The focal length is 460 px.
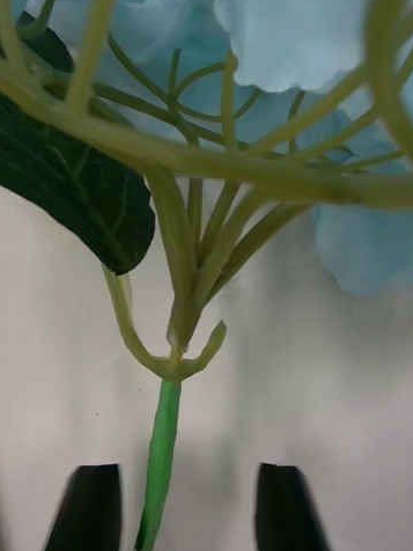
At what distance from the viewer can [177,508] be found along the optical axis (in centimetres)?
12.7

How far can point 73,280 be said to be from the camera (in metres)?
0.119

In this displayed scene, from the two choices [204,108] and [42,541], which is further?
[42,541]

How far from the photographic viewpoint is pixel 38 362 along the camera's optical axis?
4.83 inches

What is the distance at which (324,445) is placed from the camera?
0.404 feet

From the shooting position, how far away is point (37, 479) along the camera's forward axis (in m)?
0.127

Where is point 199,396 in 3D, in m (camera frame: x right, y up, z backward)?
(-0.002, -0.032, -0.123)

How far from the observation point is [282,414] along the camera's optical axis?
12.3 cm

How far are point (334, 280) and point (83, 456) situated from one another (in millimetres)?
83

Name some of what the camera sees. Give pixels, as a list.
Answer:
- thin green stem (157, 462)

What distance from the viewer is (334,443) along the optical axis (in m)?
0.123

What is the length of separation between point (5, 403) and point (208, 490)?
0.199 ft

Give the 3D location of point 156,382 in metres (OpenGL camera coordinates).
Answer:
(-0.013, -0.029, -0.123)

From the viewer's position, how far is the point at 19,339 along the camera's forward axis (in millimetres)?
122

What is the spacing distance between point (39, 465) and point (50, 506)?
0.012m

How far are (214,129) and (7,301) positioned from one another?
2.80 inches
